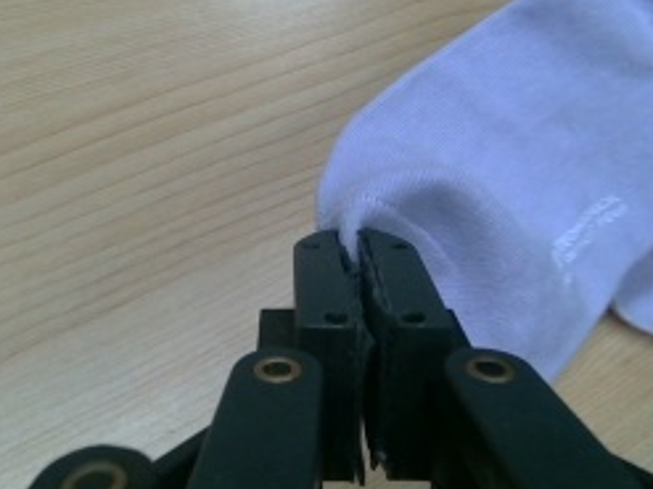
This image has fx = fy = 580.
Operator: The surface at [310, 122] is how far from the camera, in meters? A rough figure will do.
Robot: 0.23 meters
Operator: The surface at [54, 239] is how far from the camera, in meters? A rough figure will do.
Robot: 0.19 meters
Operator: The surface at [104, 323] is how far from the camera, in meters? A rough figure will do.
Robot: 0.18 meters
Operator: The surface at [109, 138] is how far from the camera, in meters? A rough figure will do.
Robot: 0.21 meters
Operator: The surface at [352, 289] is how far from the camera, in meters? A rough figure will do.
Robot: 0.09 meters
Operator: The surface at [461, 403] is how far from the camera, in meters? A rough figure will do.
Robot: 0.07 meters
